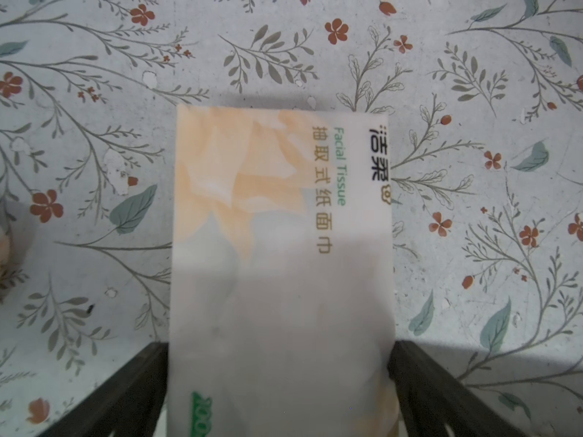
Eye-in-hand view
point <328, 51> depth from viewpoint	157 millimetres
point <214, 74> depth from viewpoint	152 millimetres
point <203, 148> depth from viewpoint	96 millimetres
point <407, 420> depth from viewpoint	88 millimetres
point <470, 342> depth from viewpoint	144 millimetres
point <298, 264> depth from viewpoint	95 millimetres
